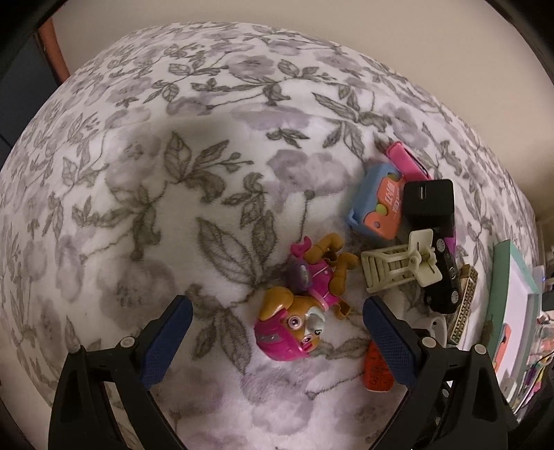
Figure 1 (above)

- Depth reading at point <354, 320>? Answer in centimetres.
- 13.6 centimetres.
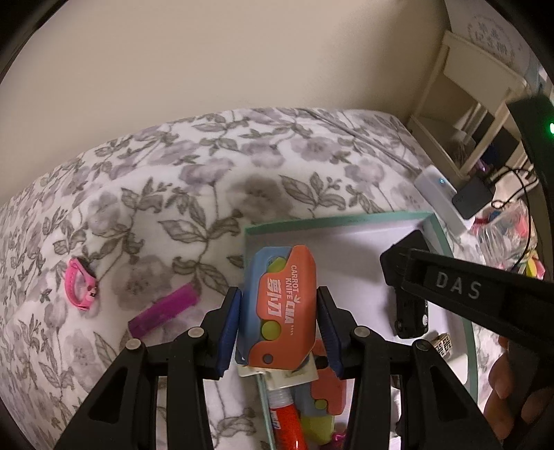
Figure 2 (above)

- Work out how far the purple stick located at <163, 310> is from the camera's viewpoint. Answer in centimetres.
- 16.4 centimetres.
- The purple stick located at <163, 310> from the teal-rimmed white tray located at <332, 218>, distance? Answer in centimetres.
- 17.8 centimetres.
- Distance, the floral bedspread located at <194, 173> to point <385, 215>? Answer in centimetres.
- 23.0 centimetres.
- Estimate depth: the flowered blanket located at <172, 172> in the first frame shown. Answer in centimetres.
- 15.1 centimetres.
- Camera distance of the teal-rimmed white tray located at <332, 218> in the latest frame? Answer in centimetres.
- 19.5 centimetres.
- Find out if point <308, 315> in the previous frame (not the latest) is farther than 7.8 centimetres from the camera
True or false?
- True.
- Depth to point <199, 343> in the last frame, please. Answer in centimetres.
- 7.3 centimetres.
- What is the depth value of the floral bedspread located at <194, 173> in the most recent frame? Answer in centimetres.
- 24.6 centimetres.
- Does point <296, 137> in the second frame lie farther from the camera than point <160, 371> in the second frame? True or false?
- True.
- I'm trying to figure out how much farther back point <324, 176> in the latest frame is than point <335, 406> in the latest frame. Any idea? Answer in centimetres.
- 13.3 centimetres.
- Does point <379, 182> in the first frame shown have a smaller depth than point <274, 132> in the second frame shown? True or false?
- True.
